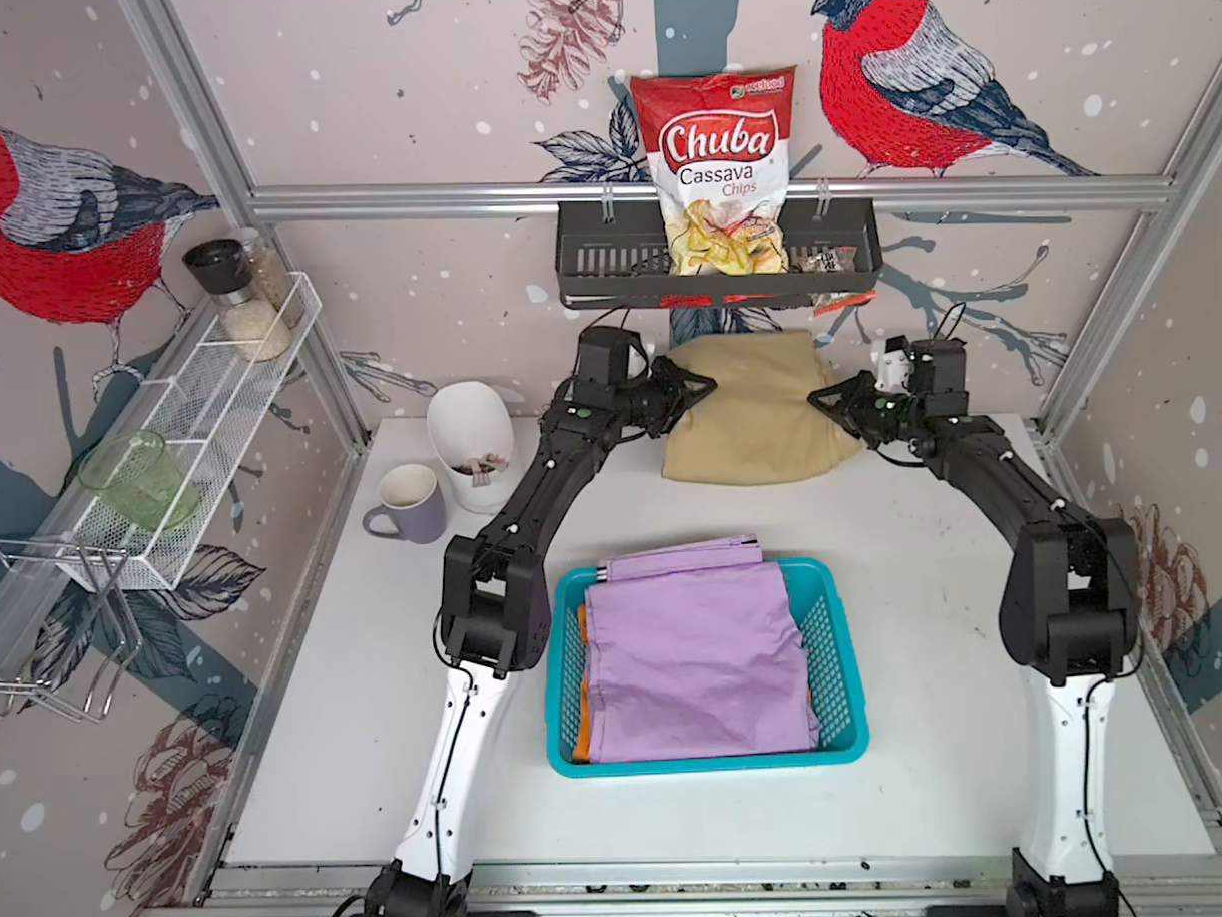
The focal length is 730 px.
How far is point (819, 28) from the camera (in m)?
0.833
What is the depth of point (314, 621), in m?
1.011
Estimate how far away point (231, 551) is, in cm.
95.3
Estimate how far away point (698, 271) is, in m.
0.881
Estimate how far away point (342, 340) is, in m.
1.153
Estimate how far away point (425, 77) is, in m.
0.859
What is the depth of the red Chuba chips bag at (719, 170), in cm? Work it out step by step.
Edges: (652, 170), (786, 170)
True span ≈ 15.5 cm
Span in pixels = 786 - 652 = 134 px
Distance = focal length · true span / span in pixels = 730 · 15.5 / 134 = 84.4 cm
